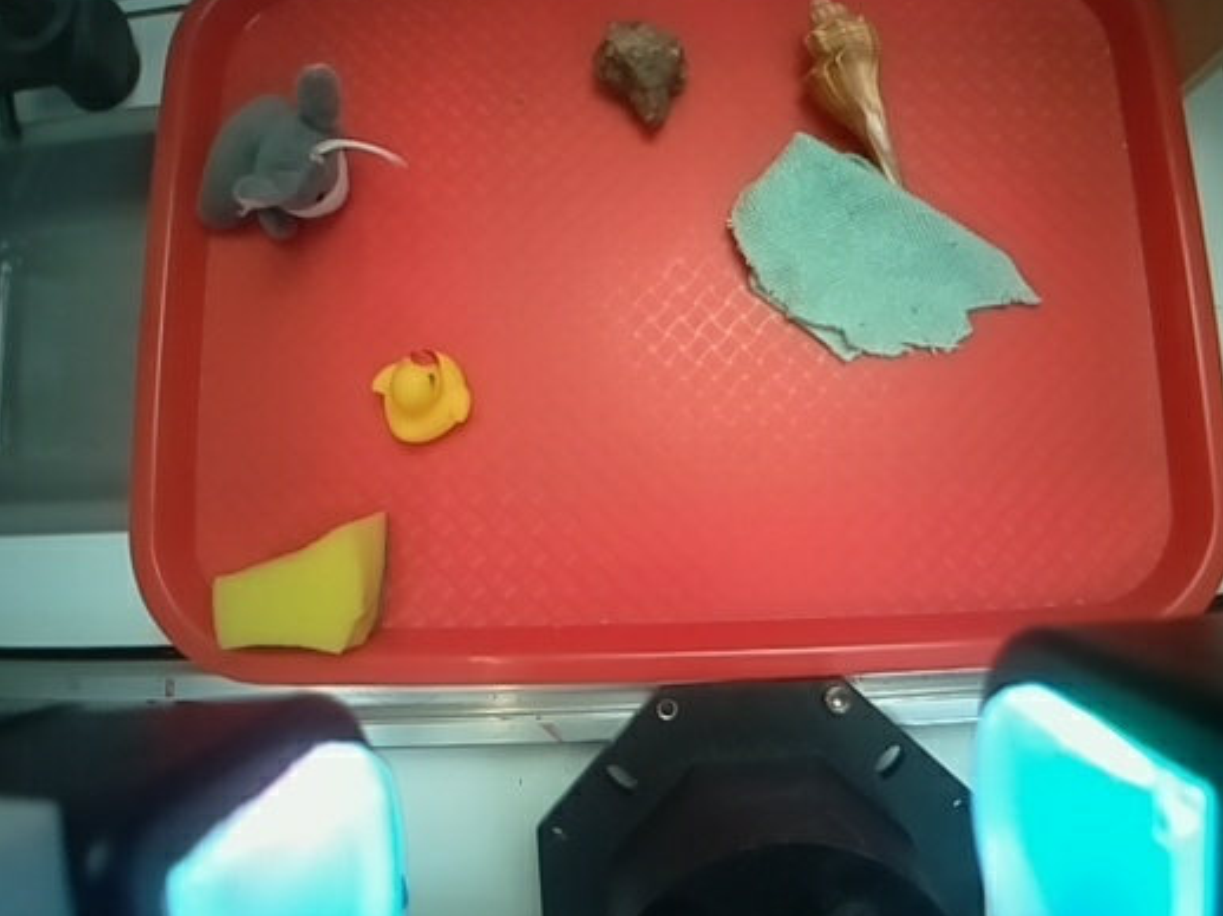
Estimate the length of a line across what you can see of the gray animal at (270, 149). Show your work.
True size ~ 5.0 cm
Edge pixels: (241, 110), (320, 216)
Size in the image = sqrt((320 - 241)**2 + (216 - 110)**2) = 132 px
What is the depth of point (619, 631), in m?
0.281
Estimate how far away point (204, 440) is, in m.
0.290
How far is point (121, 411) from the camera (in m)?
0.304
